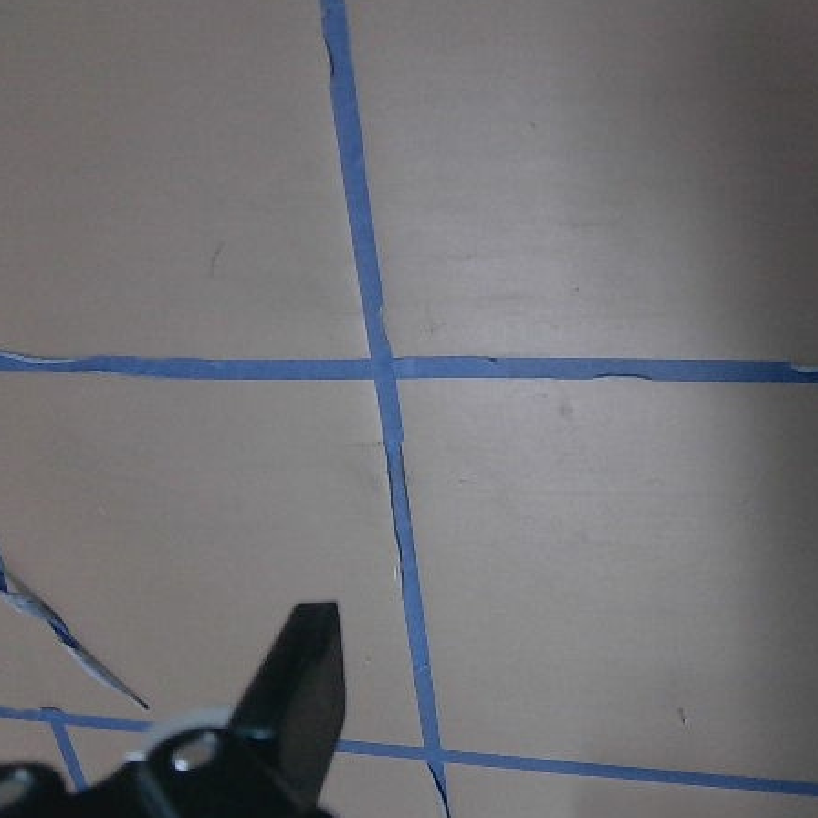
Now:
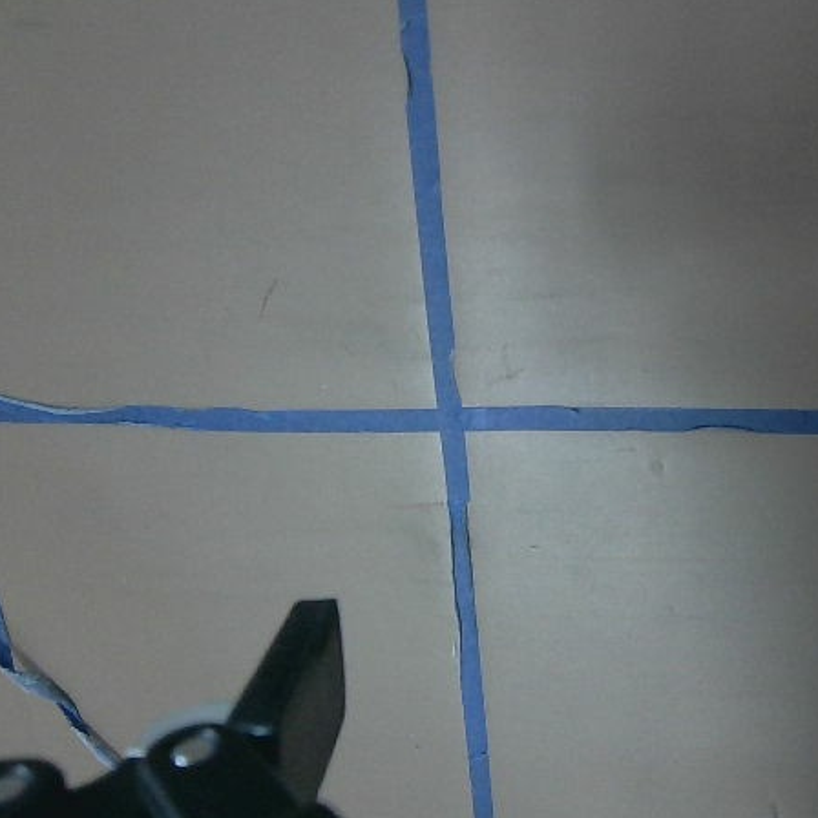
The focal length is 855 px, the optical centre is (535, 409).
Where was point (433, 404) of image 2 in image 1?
[367, 354]
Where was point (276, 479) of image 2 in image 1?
[232, 421]
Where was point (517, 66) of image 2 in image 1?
[427, 50]
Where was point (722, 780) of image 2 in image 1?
[635, 687]
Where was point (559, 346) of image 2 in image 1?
[476, 302]
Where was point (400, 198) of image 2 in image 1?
[329, 169]
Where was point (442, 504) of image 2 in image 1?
[379, 444]
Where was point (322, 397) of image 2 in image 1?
[268, 348]
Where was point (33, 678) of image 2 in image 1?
[25, 599]
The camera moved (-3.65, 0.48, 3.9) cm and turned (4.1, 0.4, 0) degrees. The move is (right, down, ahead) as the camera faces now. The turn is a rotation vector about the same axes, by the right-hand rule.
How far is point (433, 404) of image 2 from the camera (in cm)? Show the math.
Match in image 1: (367, 354)
Lens distortion: small
With the camera's turn undone = (367, 354) rotated by (-4.1, -0.4, 0) degrees = (361, 415)
Shift in x = 361 - 433 = -72 px
Pixels from centre = 361 - 535 = -174 px
Depth = (focal length × move right - pixels from centre × move ahead) / shift = (855 × (-3.65) - (-174) × 3.9) / (-72) = (-3120.75 - (-678.6)) / (-72) = -2442.15 / (-72) = 33.9 cm
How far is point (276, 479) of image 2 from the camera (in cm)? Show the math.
Match in image 1: (232, 421)
Lens distortion: small
With the camera's turn undone = (232, 421) rotated by (-4.1, -0.4, 0) degrees = (224, 482)
Shift in x = 224 - 276 = -52 px
Pixels from centre = 224 - 535 = -311 px
Depth = (focal length × move right - pixels from centre × move ahead) / shift = (855 × (-3.65) - (-311) × 3.9) / (-52) = (-3120.75 - (-1212.9)) / (-52) = -1907.85 / (-52) = 36.7 cm
